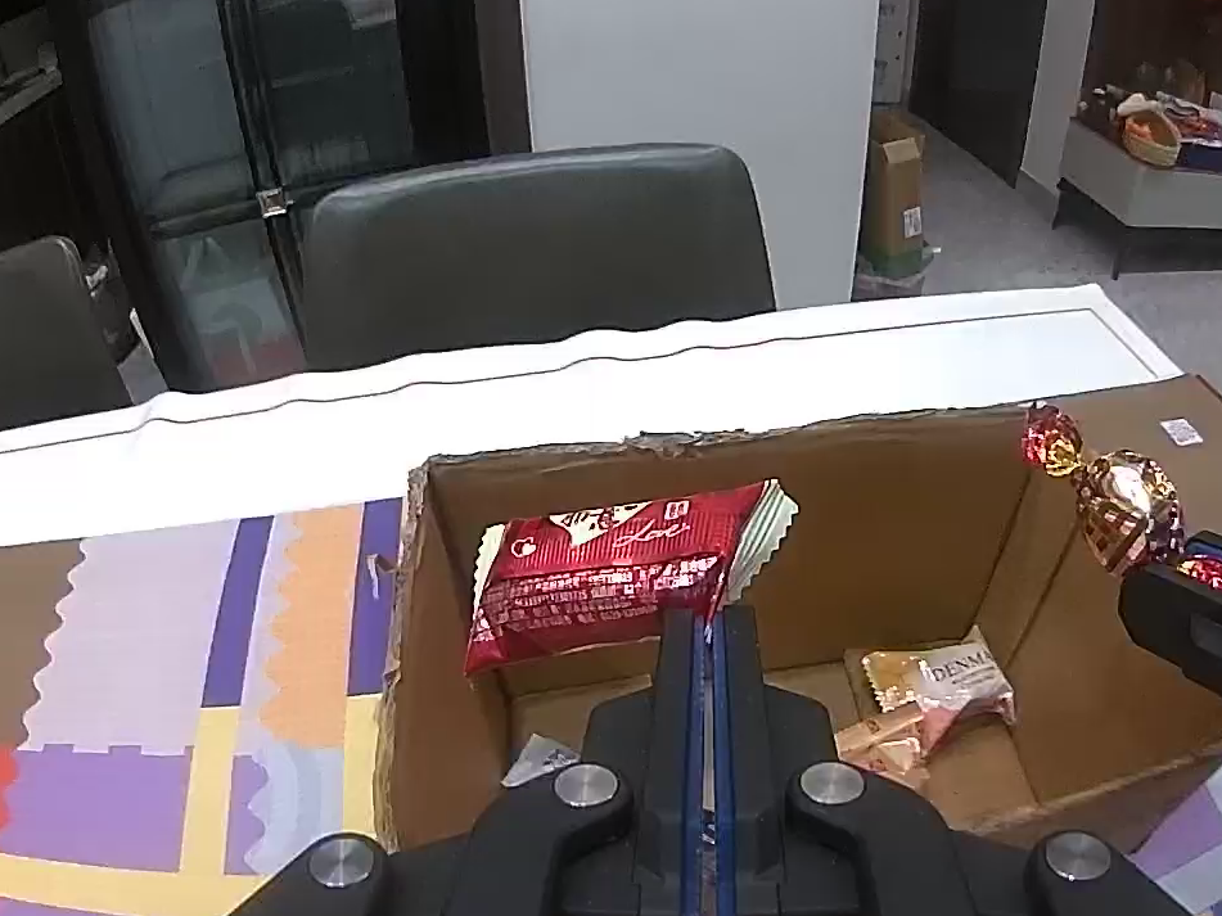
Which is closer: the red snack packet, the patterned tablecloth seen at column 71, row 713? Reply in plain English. The red snack packet, by the look of it.
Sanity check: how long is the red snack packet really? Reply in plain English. It's 5.6 cm long.
